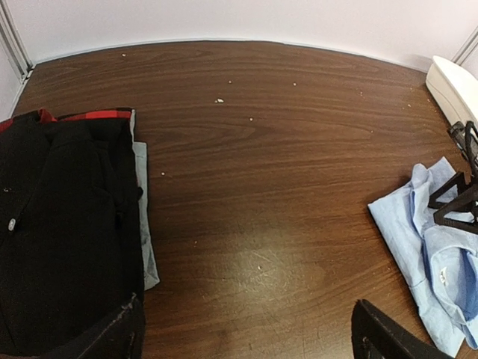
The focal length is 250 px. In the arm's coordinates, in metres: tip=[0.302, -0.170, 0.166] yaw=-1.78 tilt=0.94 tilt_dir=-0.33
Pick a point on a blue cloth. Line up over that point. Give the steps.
Blue cloth: pixel (435, 257)
Where the gripper would land: (221, 316)
Error right in the image ≈ 0.262 m
Error up in the image ≈ 0.046 m
Image right, in the arm's axes = (cos(yaw), sin(yaw)) = (cos(-1.78), sin(-1.78)) = (-0.208, -0.978)
Image up, in the arm's axes = (-sin(yaw), cos(yaw)) = (0.978, -0.208)
Move = error right × image right + error up × image up = 0.262 × (-0.208, -0.978) + 0.046 × (0.978, -0.208) = (-0.010, -0.266) m
Target = tip + move = (0.302, -0.170) + (-0.010, -0.266) = (0.292, -0.436) m
Length of the move = √((-0.010)² + (-0.266)²) = 0.266 m
Lined up before the move (within 0.02 m)? 0.266 ≥ 0.02, so no
